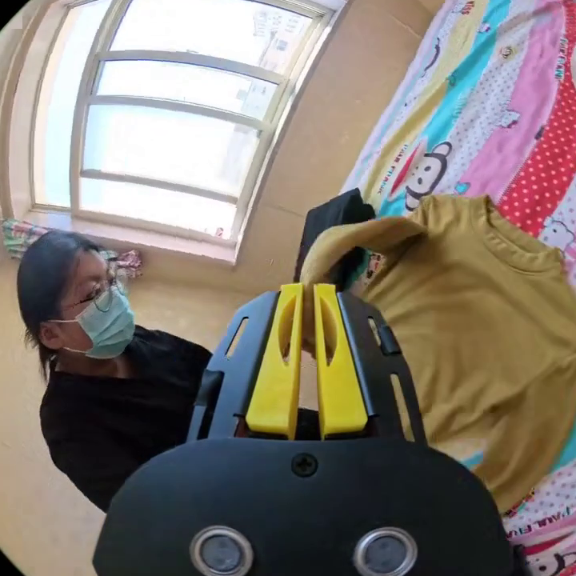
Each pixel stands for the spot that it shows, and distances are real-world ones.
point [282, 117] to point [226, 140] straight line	32 centimetres.
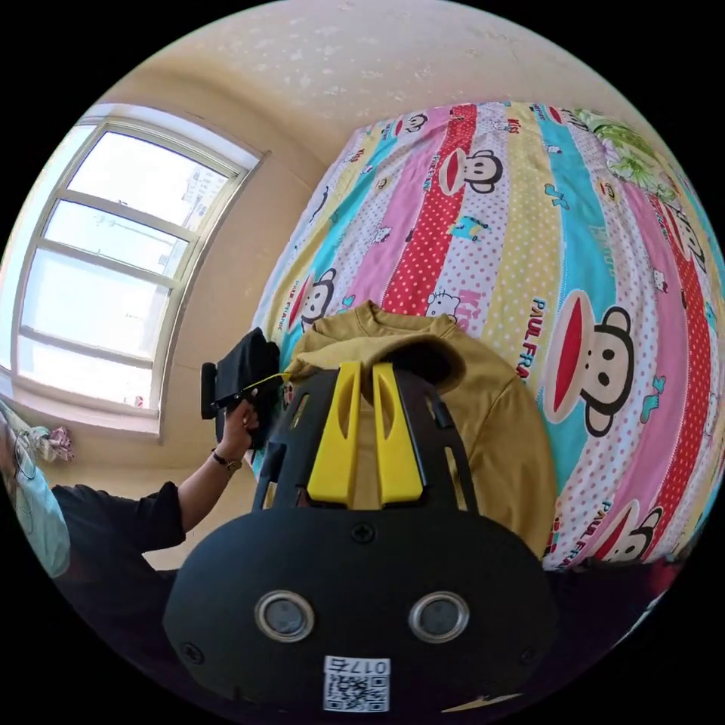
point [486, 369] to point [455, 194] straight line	36 centimetres.
